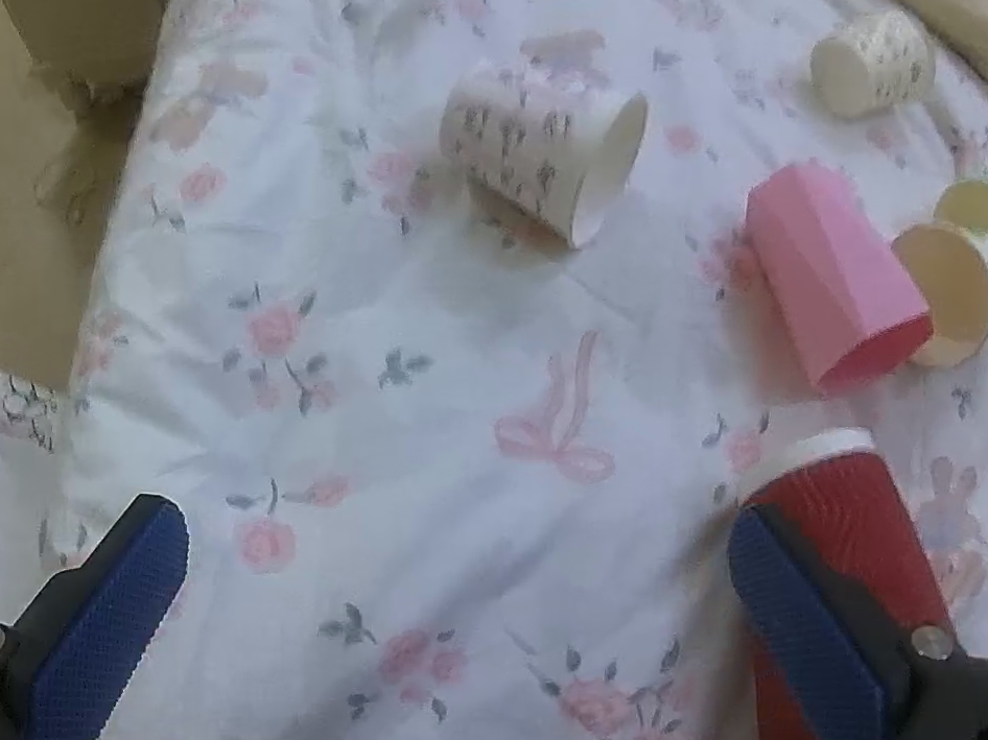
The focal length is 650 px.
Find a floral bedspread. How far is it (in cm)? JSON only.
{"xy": [412, 319], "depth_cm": 26.1}
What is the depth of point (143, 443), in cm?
21.5
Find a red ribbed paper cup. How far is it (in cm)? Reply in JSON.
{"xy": [865, 522], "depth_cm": 17.4}
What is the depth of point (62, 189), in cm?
85.8
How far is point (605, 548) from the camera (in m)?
0.224
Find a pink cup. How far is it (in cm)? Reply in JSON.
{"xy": [834, 288], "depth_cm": 23.1}
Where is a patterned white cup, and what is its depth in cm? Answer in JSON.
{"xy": [542, 147], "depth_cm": 24.3}
